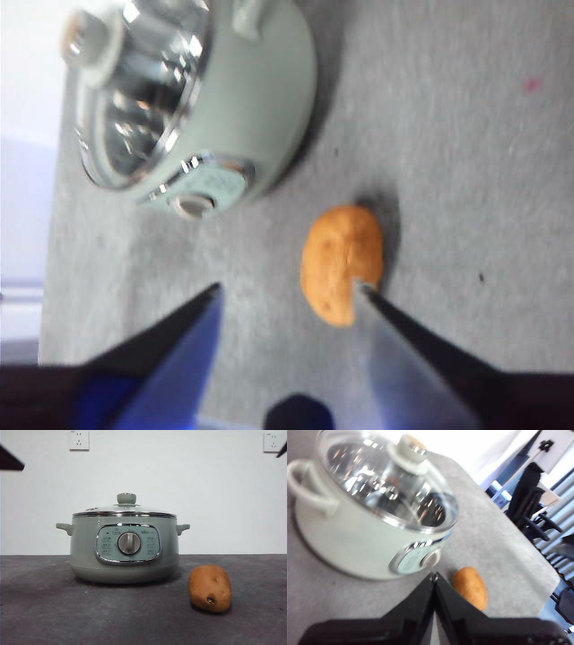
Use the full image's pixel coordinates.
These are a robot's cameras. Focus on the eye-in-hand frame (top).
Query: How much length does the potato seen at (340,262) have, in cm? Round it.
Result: 9 cm
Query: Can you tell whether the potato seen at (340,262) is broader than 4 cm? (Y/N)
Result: Y
